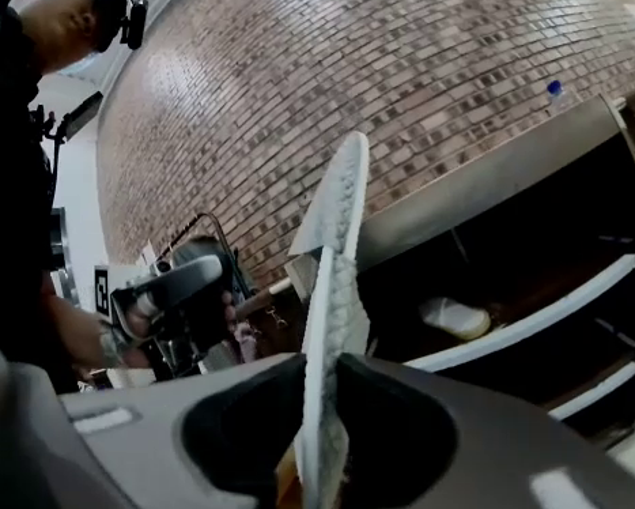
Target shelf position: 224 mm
Prompt: Calculate the distance from the slipper located at (329,289) to the spot located at (499,180). In cm, please.
Response: 32.4cm

Prompt: Please report the distance between the lens and the spot located at (499,180). In cm, please.
Response: 23.6cm

Prompt: the point at (332,264) vs the point at (159,124), which is further away
Response: the point at (159,124)

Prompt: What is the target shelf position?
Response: The target shelf position is 224 mm.

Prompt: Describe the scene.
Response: A wrist or hand-held camera looks past a gripper with white textured fingers toward a surface of small brownish rectangles. A person in dark clothing is on the left, near some dark equipment. On the right are dark recesses edged with pale and metallic strips, with a whitish object lying in one of them.

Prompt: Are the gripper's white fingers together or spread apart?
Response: The white fingers are close together.

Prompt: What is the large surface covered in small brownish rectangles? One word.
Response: Wall

